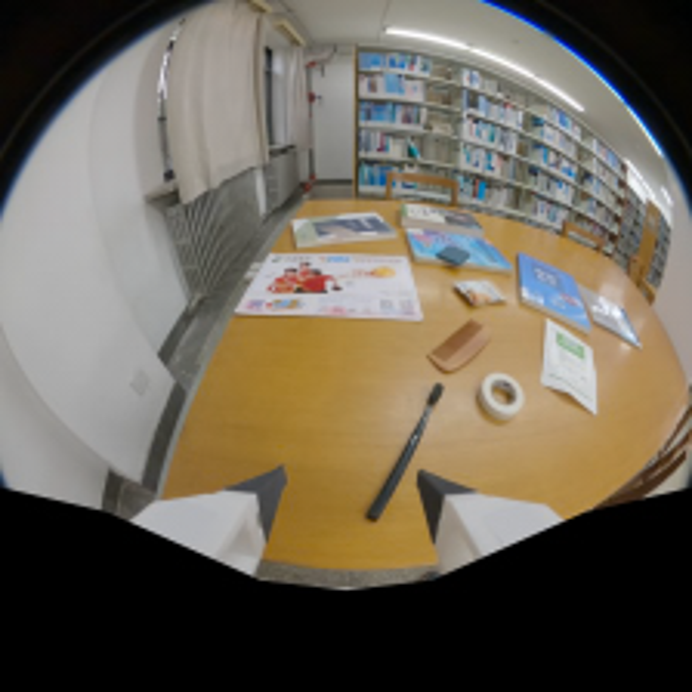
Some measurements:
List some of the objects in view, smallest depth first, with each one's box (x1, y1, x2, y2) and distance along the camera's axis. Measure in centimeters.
- black toothbrush: [368, 383, 445, 522], 31.4 cm
- white tape roll: [479, 374, 525, 420], 32.4 cm
- magazine: [541, 318, 596, 414], 34.7 cm
- magazine: [454, 281, 507, 306], 47.4 cm
- magazine: [235, 253, 423, 321], 50.1 cm
- blue book: [519, 253, 590, 334], 50.6 cm
- magazine: [405, 229, 513, 272], 60.7 cm
- magazine: [293, 213, 399, 250], 68.5 cm
- magazine: [402, 204, 485, 238], 72.9 cm

